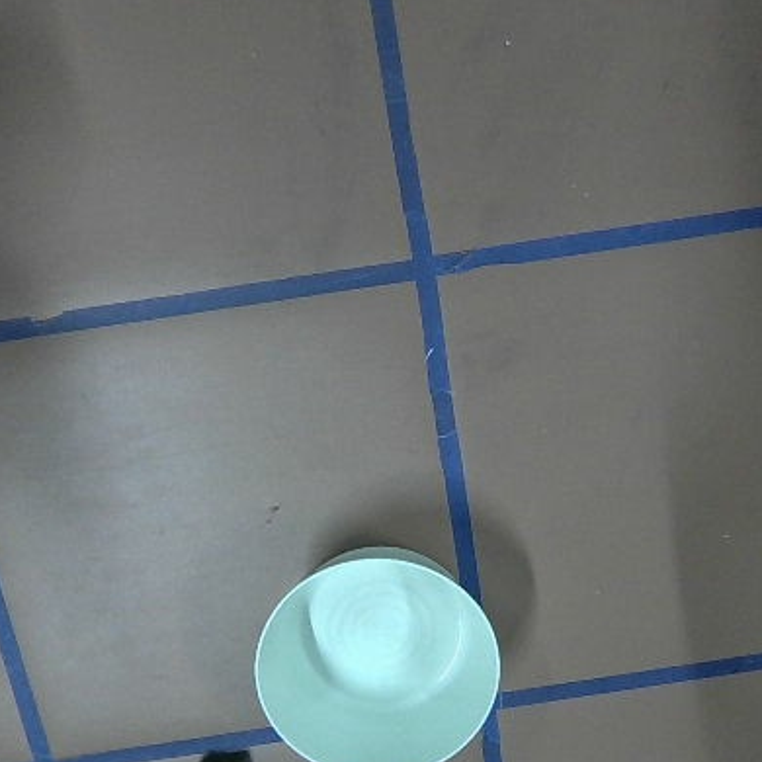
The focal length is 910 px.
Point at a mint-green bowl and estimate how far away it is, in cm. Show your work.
Pixel: (378, 667)
Edge pixels: (295, 750), (458, 587)
Size in pixels = sqrt((458 - 295)**2 + (750 - 587)**2) = 231 px
True size ~ 11.6 cm
Distance = focal length * true size / size in pixels = 910 * 11.6 / 231 = 45.7 cm
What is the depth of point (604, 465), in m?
0.471
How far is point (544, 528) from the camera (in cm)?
47.9
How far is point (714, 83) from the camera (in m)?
0.423
